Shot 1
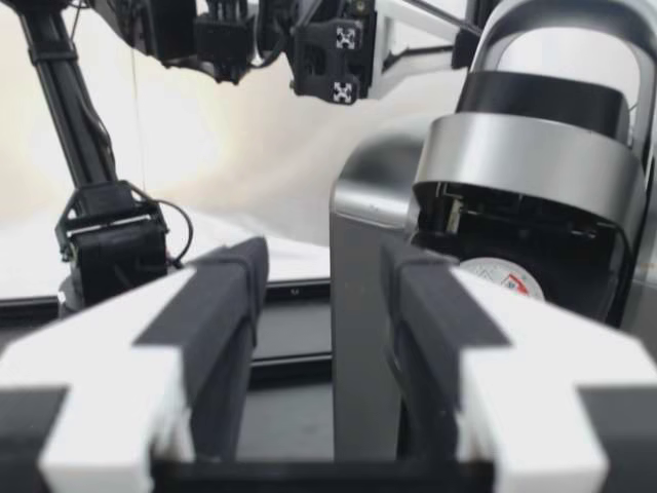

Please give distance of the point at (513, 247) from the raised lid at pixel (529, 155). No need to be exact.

0.05 m

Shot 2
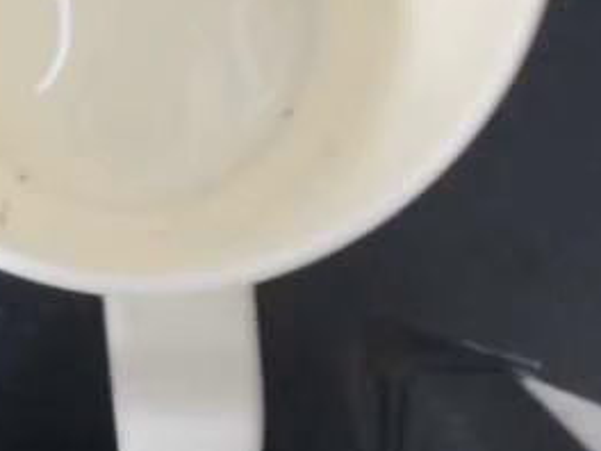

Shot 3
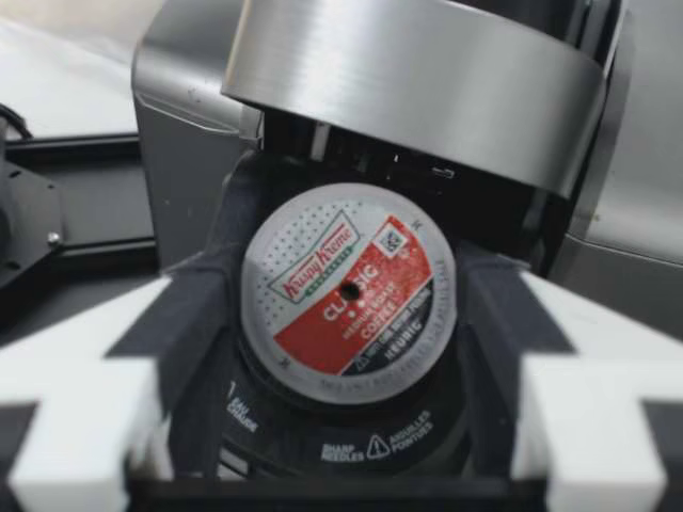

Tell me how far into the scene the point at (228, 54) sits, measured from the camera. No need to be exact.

0.25 m

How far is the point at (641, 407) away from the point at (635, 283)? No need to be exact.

0.19 m

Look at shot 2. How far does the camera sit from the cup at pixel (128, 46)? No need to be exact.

0.22 m

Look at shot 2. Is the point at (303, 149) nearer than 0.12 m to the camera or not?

no

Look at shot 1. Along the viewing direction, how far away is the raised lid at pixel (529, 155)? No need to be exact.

0.27 m

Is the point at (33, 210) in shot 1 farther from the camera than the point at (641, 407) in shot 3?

yes

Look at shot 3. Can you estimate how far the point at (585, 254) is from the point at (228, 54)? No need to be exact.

0.15 m

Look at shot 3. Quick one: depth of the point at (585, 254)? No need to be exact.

0.24 m

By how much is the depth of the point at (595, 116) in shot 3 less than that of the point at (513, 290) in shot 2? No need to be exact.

0.04 m

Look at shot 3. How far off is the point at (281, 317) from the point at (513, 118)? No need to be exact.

0.07 m

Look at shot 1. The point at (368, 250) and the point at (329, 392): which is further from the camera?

the point at (329, 392)

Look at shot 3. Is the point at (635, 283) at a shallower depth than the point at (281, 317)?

no

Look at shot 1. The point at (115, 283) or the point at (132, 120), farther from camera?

the point at (132, 120)

